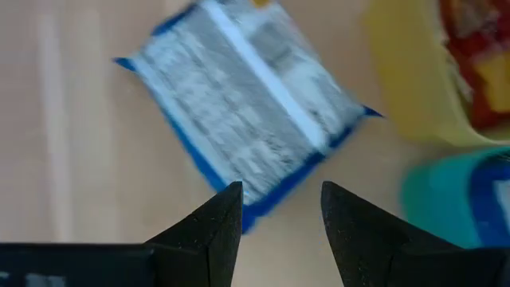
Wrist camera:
Please estimate the fingertips' distance from the blue packet seen at (x=259, y=111). Give it in cm. Format: JSON
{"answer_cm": 5.6}

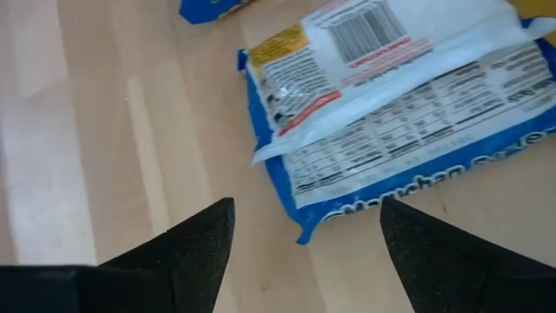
Please estimate the fingertips' distance from the blue packet seen at (x=478, y=114). Give it in cm. Format: JSON
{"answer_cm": 8.1}

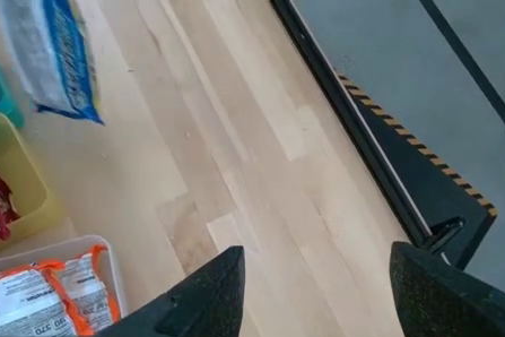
Please estimate the fingertips' distance from the packet seen at (x=15, y=305). Give it in cm. Format: JSON
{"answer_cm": 34.3}

